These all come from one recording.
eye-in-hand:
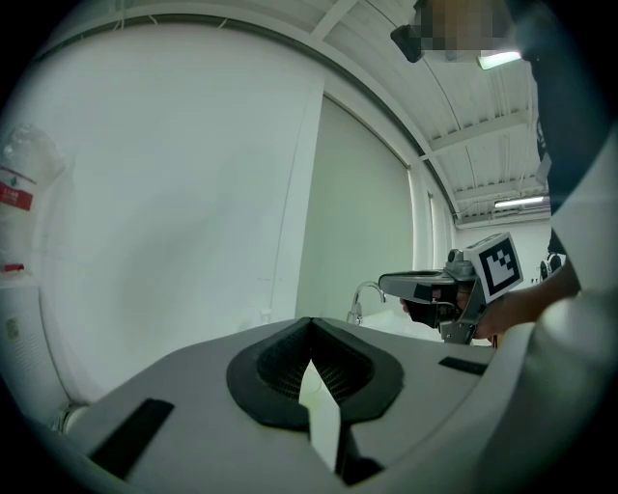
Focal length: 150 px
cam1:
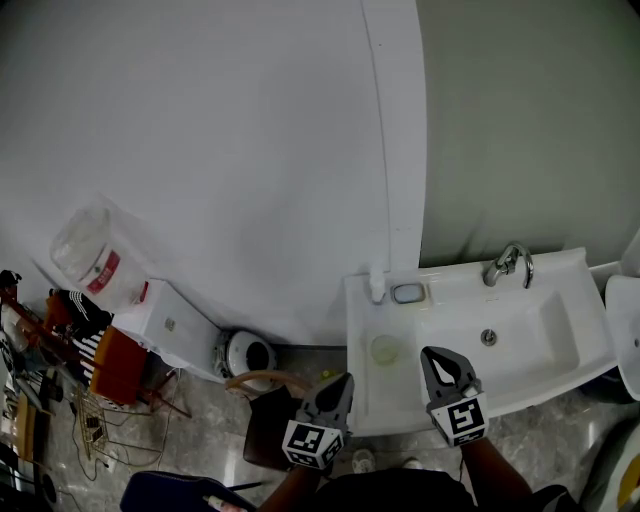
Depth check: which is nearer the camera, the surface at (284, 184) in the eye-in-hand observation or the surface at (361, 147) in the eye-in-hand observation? The surface at (284, 184) in the eye-in-hand observation
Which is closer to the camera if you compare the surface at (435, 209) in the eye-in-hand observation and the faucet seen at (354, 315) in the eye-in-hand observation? The faucet seen at (354, 315) in the eye-in-hand observation
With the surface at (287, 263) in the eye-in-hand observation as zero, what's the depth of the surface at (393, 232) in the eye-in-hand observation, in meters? 0.71 metres
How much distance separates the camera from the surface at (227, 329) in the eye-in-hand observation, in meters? 0.39 metres
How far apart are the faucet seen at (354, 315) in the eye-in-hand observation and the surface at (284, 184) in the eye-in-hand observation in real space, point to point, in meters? 0.63 metres
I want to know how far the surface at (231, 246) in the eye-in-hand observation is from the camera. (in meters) 0.42 metres
